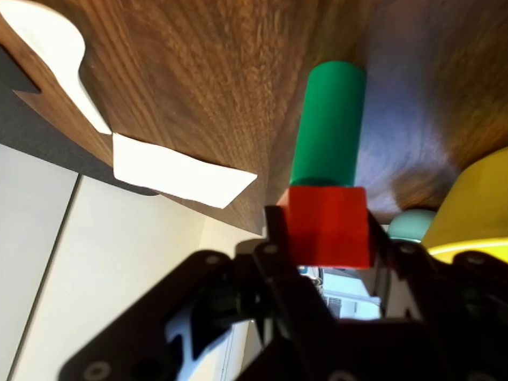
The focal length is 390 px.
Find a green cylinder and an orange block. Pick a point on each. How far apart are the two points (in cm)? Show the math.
Green cylinder: at (325, 157), depth ≈ 16.7 cm
Orange block: at (325, 210), depth ≈ 14.4 cm
Offset in the image plane ≈ 2.2 cm
Depth offset = 16.7 − 14.4 = 2.3 cm
Total distance = √(offset in the image plane² + depth offset²) = √(2.2² + 2.3²) = 3.2 cm
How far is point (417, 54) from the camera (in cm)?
17.2
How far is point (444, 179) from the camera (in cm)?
28.3
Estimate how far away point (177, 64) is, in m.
0.213
